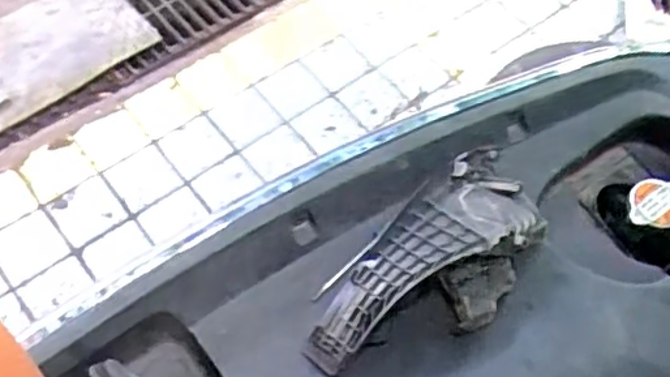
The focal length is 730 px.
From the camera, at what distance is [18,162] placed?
1935mm

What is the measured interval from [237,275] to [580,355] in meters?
0.247

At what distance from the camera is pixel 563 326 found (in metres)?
0.501

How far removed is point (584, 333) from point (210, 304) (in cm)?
26.2

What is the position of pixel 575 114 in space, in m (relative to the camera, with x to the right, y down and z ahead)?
(0.204, -0.063, 0.625)

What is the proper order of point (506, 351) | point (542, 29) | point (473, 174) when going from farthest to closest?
point (542, 29) > point (473, 174) > point (506, 351)

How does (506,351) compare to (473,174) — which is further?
(473,174)

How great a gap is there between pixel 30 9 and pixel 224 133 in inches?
35.39

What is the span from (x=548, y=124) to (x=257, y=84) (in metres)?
1.418

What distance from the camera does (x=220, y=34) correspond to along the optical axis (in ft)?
6.320

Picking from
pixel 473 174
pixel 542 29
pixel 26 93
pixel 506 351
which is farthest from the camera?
pixel 26 93

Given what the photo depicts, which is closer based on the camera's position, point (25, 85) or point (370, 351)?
point (370, 351)

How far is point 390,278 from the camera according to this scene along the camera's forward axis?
0.521 meters

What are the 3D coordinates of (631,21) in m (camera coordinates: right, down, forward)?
(0.769, -0.433, 1.914)

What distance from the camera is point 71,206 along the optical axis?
189.8 centimetres

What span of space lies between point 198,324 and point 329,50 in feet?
4.945

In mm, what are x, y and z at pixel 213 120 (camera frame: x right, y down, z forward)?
(-324, -180, 1952)

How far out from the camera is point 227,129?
6.352ft

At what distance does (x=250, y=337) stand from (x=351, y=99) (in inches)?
57.31

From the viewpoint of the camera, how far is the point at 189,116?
76.87 inches

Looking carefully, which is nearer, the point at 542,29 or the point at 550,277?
the point at 550,277

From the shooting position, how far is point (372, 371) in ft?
1.652

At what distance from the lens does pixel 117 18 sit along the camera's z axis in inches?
92.79
